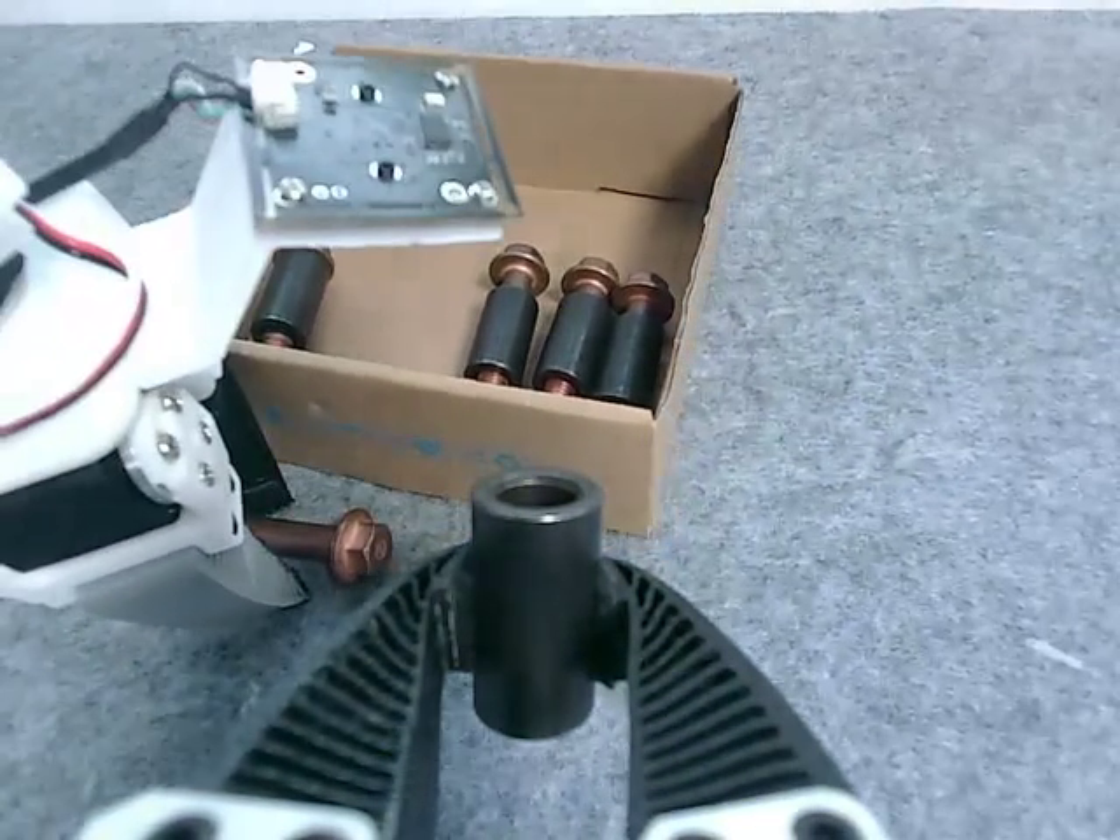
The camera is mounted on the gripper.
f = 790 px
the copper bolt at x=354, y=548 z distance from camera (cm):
20.6
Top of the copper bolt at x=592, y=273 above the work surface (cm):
2.0
